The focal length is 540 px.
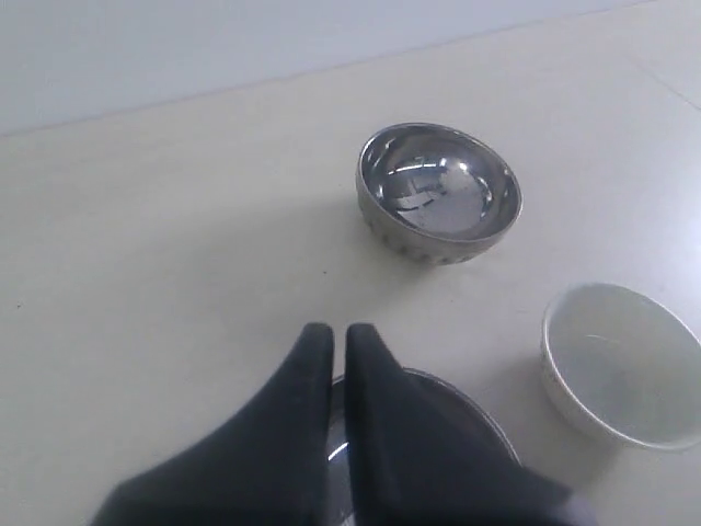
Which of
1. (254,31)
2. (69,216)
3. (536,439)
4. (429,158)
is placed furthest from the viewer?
(254,31)

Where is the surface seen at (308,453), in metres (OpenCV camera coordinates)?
(-0.005, 0.026, 0.067)

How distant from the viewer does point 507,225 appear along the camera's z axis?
412 millimetres

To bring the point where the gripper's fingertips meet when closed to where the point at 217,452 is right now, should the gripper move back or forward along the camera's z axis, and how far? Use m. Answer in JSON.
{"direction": "back", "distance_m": 0.052}

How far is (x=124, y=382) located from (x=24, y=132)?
0.884 feet

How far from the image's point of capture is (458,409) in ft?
1.129

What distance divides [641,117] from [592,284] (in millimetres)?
356

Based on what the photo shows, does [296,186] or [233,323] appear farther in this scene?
[296,186]

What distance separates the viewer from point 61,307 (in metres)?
0.392

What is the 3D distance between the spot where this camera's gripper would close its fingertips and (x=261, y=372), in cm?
27.4

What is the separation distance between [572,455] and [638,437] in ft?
0.148

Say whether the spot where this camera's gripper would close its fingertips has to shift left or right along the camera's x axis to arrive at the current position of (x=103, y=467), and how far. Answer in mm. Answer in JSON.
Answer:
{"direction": "left", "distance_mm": 149}

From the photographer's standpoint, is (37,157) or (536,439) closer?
(536,439)

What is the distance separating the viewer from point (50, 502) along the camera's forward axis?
31.1 cm

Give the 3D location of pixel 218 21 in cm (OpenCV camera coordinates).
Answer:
(-12.2, -20.4, 51.0)

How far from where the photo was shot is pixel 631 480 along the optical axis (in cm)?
36.4

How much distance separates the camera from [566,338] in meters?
0.416

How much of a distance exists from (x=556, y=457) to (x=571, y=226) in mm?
230

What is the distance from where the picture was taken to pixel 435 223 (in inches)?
17.91

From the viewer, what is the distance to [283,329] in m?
0.403

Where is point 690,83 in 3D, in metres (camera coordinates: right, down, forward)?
(0.457, -0.207, 0.727)

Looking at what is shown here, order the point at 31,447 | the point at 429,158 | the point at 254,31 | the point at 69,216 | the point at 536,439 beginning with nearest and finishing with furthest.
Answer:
the point at 31,447 < the point at 536,439 < the point at 69,216 < the point at 429,158 < the point at 254,31

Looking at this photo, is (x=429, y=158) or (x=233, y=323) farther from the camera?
(x=429, y=158)

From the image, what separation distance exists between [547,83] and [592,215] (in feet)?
0.742

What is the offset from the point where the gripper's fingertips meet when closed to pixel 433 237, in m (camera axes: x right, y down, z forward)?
(0.060, -0.033, 0.270)

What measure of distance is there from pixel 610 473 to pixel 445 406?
0.415 ft

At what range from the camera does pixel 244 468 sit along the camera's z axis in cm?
6.2
